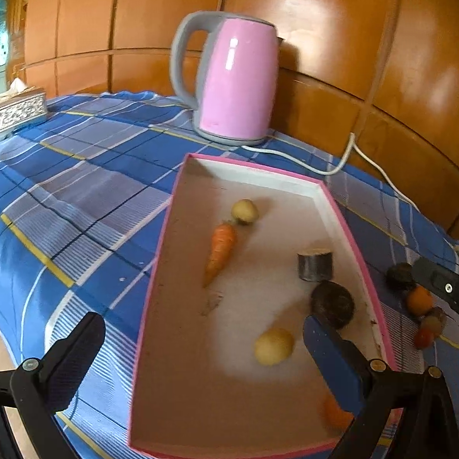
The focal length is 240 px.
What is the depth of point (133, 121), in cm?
44.0
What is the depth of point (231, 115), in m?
0.357
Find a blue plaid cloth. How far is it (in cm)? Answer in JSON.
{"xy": [69, 206], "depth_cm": 23.5}
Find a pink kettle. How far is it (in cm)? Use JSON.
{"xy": [232, 78], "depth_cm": 31.2}
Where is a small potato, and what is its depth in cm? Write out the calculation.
Position in the image: (245, 210)
Edges: (238, 200), (250, 224)
Size in the image = sqrt((250 - 238)**2 + (224 - 200)**2) = 27 px
Physical size ~ 2.7 cm
Distance = focal length * physical size / size in the image = 240 * 2.7 / 27 = 24.0 cm
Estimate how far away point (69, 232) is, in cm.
20.9
